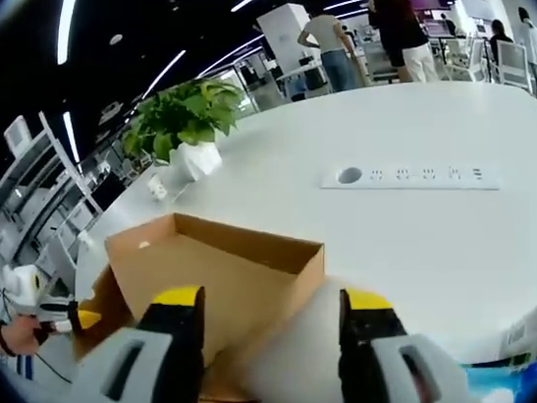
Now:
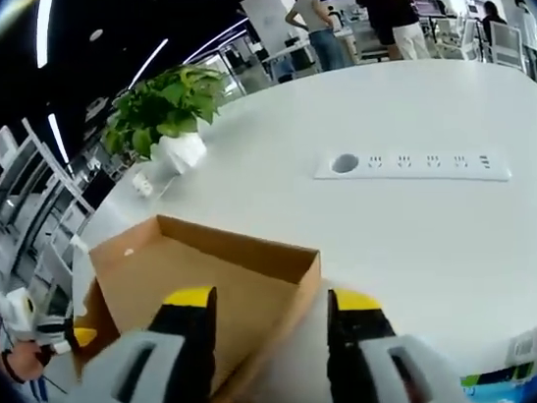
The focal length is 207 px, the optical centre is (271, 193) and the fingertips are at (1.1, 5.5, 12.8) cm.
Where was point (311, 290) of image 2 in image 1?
[315, 281]
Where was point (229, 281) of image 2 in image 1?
[233, 274]
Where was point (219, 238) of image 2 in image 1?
[233, 235]
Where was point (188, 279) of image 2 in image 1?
[197, 272]
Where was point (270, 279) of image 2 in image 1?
[273, 271]
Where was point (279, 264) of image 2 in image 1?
[284, 257]
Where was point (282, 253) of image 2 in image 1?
[288, 246]
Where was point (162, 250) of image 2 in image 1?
[176, 245]
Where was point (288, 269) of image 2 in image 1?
[291, 262]
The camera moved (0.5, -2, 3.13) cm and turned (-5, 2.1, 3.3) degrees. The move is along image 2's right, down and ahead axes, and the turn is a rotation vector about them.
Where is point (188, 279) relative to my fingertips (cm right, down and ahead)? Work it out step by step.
Match in image 1: (197, 272)
Lens distortion: too large to triangulate
Depth by eye ≈ 20.7 cm
Right of the camera ≈ -9.3 cm
Down from the camera ≈ 9.8 cm
From the fingertips = (right, down, depth) - fingertips = (-9.3, 9.8, 20.7) - (1.1, 5.5, 12.8) = (-10.4, 4.3, 7.9) cm
Between the fingers? no
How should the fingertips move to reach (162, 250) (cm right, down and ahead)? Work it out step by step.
Match in image 1: (176, 245)
Lens distortion: noticeable, but triangulation still works here
Without the rotation = (176, 245) rotated by (5, -2.1, -3.3) degrees = (171, 232)
Parallax in y = 232 - 250 = -18 px
Pixels from centre = 232 - 193 = 39 px
Depth = (focal length * move down - pixels from centre * move ahead) / parallax = (207 * (-2) - 39 * 3.13) / (-18) = (-414 - 122.07) / (-18) = -536.07 / (-18) = 29.8 cm
Right of the camera ≈ -17.9 cm
Down from the camera ≈ 9.4 cm
From the fingertips = (right, down, depth) - fingertips = (-17.9, 9.4, 29.8) - (1.1, 5.5, 12.8) = (-19.0, 3.9, 17.0) cm
Between the fingers? no
